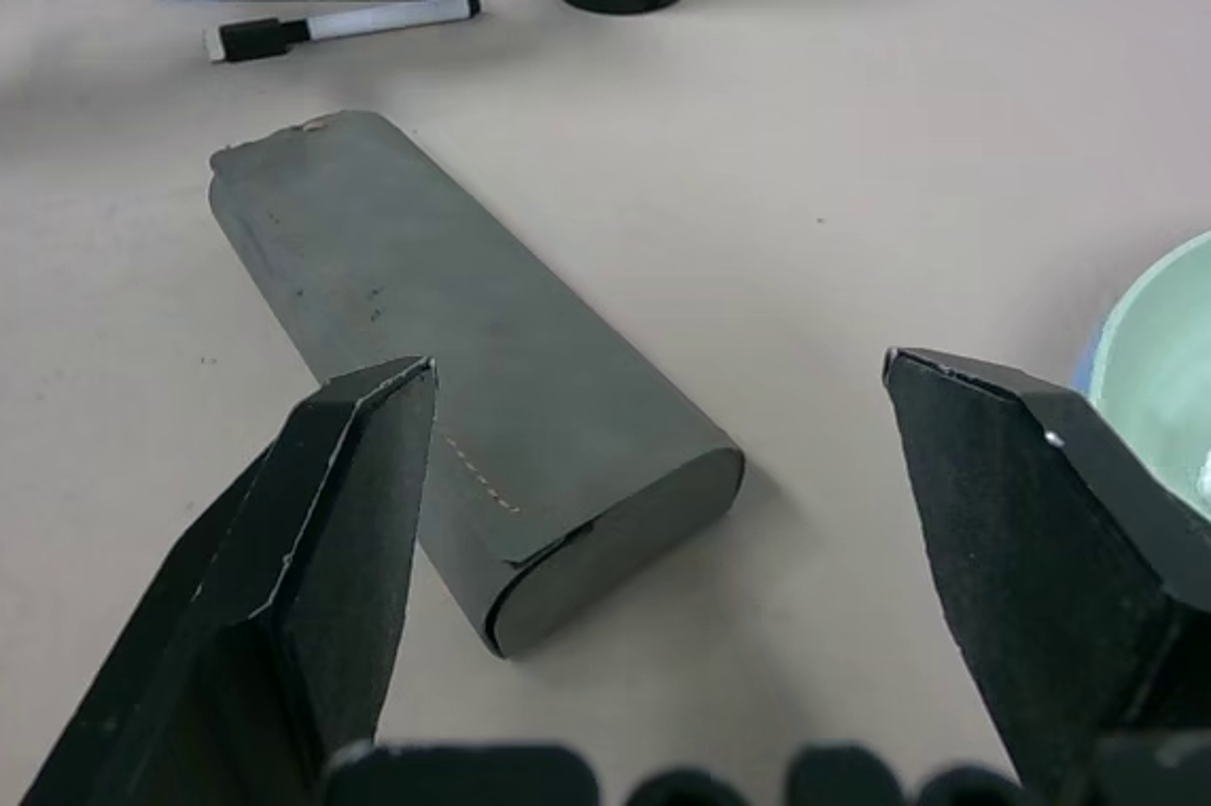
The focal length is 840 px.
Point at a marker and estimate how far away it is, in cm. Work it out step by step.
Pixel: (247, 41)
Edge pixels: (206, 48), (480, 2)
Size in pixels = sqrt((480 - 206)**2 + (48 - 2)**2) = 278 px
True size ~ 10.2 cm
Distance from the camera = focal length * true size / size in pixels = 840 * 10.2 / 278 = 30.8 cm
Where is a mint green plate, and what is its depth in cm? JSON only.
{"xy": [1171, 382], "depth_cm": 16.9}
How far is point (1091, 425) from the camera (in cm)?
7.2
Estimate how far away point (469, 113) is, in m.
0.273
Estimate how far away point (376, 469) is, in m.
0.079
